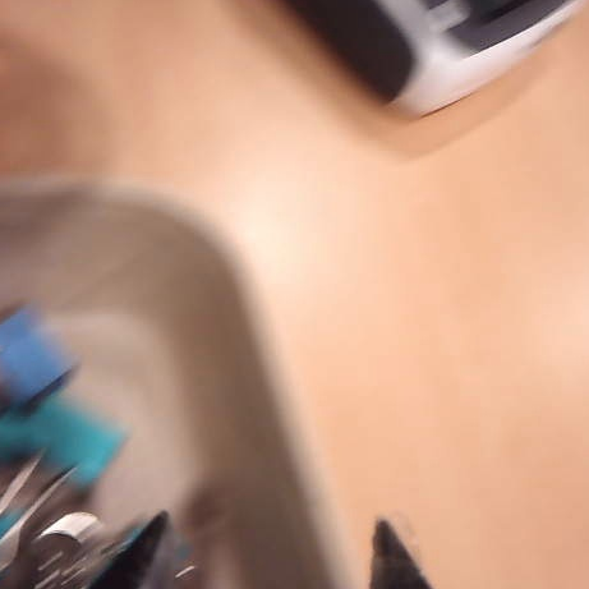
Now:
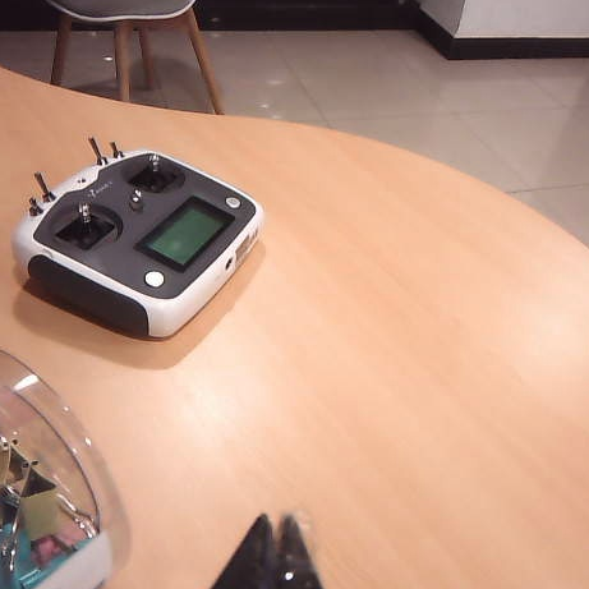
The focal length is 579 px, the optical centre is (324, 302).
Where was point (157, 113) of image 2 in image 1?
out of view
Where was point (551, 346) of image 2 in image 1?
out of view
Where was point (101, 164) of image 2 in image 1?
out of view
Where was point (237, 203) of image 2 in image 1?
out of view
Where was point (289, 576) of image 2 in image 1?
on the gripper
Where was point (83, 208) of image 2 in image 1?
out of view
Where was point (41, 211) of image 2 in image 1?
out of view
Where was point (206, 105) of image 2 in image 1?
out of view
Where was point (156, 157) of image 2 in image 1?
out of view
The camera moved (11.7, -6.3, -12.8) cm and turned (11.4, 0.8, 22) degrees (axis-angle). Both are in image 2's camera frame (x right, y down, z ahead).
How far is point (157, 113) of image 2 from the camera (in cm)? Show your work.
Same point in image 1: out of view, so can't triangulate
Depth by eye ~ 69.8 cm
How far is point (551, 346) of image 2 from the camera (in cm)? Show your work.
Same point in image 1: out of view, so can't triangulate
Depth by eye ~ 49.3 cm
